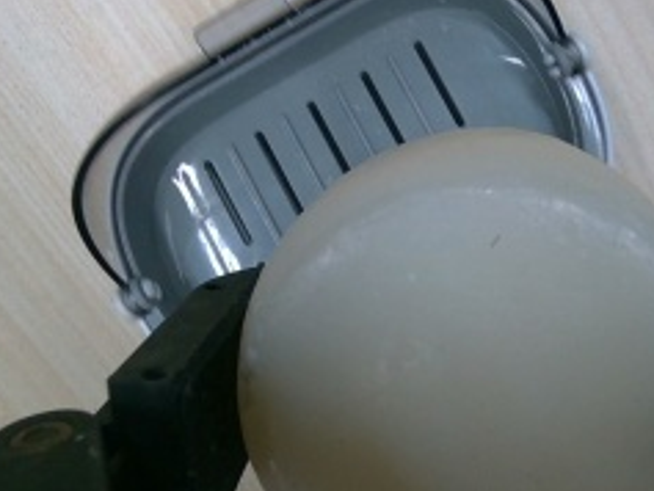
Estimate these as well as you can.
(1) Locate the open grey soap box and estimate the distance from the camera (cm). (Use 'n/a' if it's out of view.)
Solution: 244,194, 19.0 cm
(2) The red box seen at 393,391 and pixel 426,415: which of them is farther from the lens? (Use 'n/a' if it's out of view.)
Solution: n/a
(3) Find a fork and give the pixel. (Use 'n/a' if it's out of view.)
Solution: n/a
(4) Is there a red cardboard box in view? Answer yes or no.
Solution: No.
